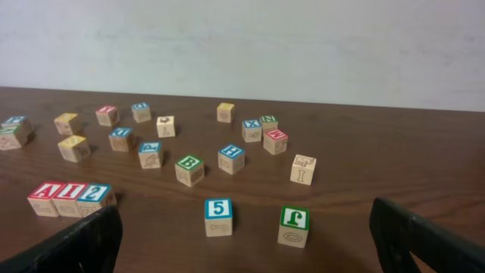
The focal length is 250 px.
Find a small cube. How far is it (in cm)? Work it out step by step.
Location: (231, 152)
Edge pixels: (231, 144), (231, 174)
Span in the image = 174 - 144 = 30 px
Actual span: about 4.5 cm
Depth = focal length * actual span / span in the image = 250 * 4.5 / 30 = 37.5 cm
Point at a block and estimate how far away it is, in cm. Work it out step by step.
Location: (217, 217)
Edge pixels: (218, 199), (218, 236)
Span in the image = 236 - 199 = 37 px
Actual span: about 4.1 cm
Depth = focal length * actual span / span in the image = 250 * 4.1 / 37 = 27.7 cm
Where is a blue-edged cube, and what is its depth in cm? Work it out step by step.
Location: (150, 154)
Edge pixels: (150, 141), (151, 168)
Span in the image = sqrt((151 - 150)^2 + (168 - 141)^2) = 27 px
Actual span: about 4.1 cm
Depth = focal length * actual span / span in the image = 250 * 4.1 / 27 = 38.0 cm
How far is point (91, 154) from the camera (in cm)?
41.3
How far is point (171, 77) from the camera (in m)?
0.615
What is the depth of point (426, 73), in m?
0.550
